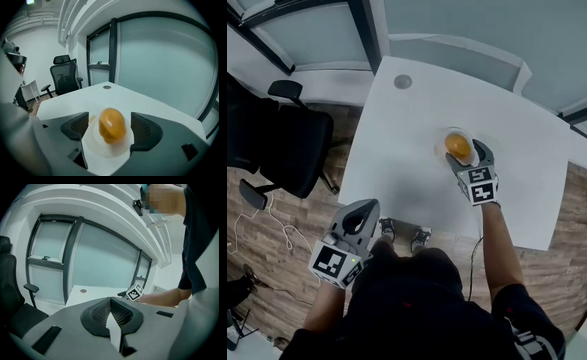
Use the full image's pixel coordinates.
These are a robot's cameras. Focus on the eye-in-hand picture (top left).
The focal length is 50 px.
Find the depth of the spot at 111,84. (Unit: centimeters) 50.2 centimeters
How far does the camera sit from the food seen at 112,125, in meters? 0.101 meters
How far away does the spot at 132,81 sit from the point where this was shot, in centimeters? 78.3 centimeters
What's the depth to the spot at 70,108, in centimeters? 20.7 centimeters
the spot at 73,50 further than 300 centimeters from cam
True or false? False
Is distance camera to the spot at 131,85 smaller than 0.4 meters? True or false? False
